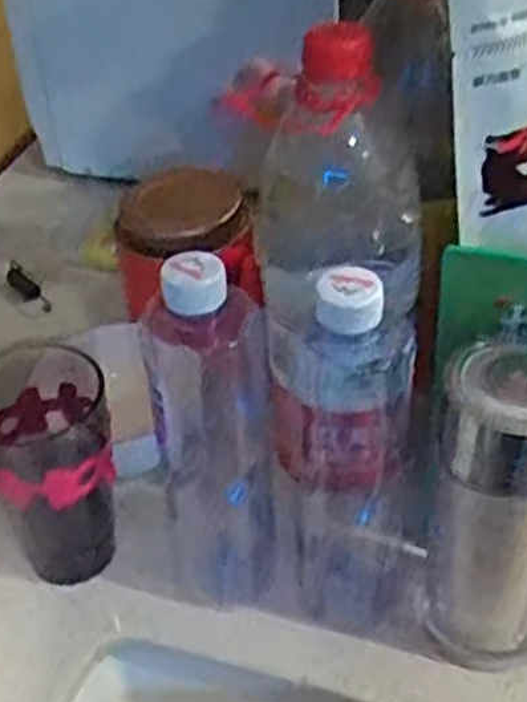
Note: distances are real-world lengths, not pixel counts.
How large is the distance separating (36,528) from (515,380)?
307mm

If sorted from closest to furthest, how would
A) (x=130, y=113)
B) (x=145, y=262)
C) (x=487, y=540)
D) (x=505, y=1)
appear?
(x=505, y=1) → (x=487, y=540) → (x=145, y=262) → (x=130, y=113)

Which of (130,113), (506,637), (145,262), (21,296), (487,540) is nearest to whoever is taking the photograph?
(487,540)

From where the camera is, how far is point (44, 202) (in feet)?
3.192

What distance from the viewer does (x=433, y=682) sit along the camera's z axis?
0.556m

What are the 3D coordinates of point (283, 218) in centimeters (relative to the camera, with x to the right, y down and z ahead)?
(1.1, -7.3, 53.6)

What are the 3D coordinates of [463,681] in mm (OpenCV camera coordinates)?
(110, 183, 555)

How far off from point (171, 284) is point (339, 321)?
0.083m

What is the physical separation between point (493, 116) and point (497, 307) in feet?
0.319

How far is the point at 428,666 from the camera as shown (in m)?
0.565

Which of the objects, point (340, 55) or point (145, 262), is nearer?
point (340, 55)

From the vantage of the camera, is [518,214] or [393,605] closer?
[518,214]

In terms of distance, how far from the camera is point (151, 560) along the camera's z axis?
628mm

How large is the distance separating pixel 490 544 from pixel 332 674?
0.131m

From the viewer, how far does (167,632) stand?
1.926ft

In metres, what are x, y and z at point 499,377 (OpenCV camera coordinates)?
(0.109, 0.012, 0.463)

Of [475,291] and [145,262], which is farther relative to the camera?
[145,262]

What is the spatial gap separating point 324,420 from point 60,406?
16.3 cm

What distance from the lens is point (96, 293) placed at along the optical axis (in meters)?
0.854

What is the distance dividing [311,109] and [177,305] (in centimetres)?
11.8

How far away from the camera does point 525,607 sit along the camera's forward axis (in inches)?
20.77

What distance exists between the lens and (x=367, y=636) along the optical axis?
1.920ft

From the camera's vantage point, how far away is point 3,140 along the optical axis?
2215mm
